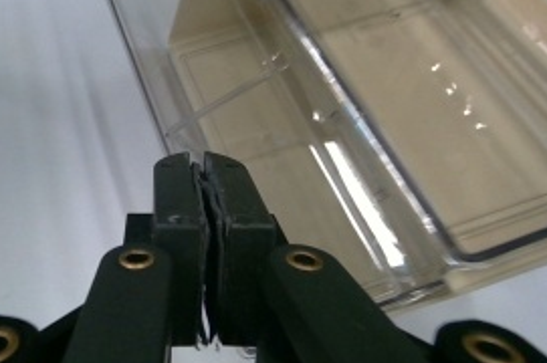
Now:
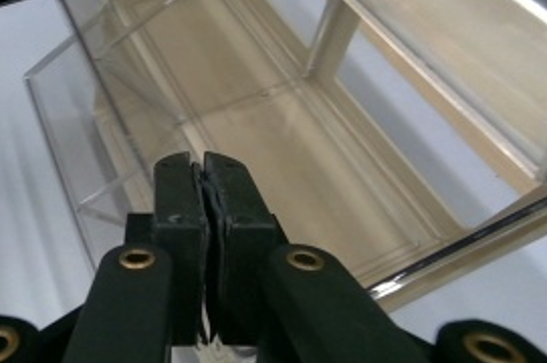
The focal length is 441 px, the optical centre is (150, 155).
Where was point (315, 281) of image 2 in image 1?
on the gripper
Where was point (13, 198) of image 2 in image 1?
[80, 127]
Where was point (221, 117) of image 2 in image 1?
[343, 36]
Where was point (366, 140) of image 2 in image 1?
[517, 69]
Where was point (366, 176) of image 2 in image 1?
[517, 108]
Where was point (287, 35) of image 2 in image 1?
out of view
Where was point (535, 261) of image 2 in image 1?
out of view
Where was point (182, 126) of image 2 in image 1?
[299, 42]
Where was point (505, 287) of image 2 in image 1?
out of view
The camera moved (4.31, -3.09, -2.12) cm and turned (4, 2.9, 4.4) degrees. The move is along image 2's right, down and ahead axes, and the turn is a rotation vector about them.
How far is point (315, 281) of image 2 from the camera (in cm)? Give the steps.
Same point in image 1: it moves with the camera, so can't triangulate
Depth by eye ≈ 6.2 cm
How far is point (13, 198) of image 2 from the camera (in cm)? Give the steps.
Same point in image 1: (80, 127)
Lens distortion: small
Corrected for the turn = (80, 127) rotated by (-4, -2.9, -4.4) degrees = (56, 164)
Disparity in x = 56 - 13 = 43 px
Pixels from centre = 56 - 150 = -94 px
Depth = (focal length * move right - pixels from centre * move ahead) / disparity = (441 * 4.31 - (-94) * (-2.12)) / 43 = (1900.71 - 199.28) / 43 = 1701.43 / 43 = 39.6 cm
